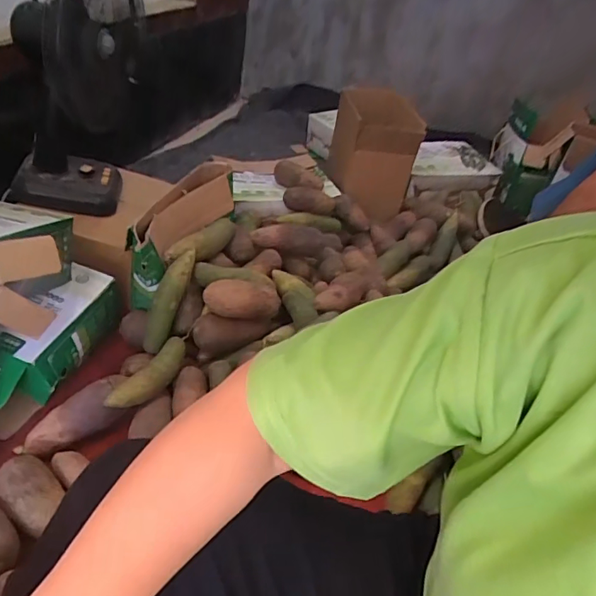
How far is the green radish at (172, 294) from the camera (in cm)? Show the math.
Edge pixels: (188, 249), (149, 353)
Actual size ≈ 22.1 cm
Apparent size = √((188 - 149)² + (353 - 249)²) = 111 px
Focal length ≈ 490 px
Distance = focal length × actual size / apparent size = 490 × 22.1 / 111 = 97.6 cm
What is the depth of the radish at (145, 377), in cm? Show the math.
Edge pixels: (109, 407), (184, 338)
Actual size ≈ 18.8 cm
Apparent size = √((184 - 109)² + (407 - 338)²) = 102 px
Distance = focal length × actual size / apparent size = 490 × 18.8 / 102 = 90.3 cm
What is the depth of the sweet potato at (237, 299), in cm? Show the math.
Edge pixels: (202, 295), (281, 303)
Actual size ≈ 15.9 cm
Apparent size = √((281 - 202)² + (303 - 295)²) = 79 px
Distance = focal length × actual size / apparent size = 490 × 15.9 / 79 = 98.6 cm
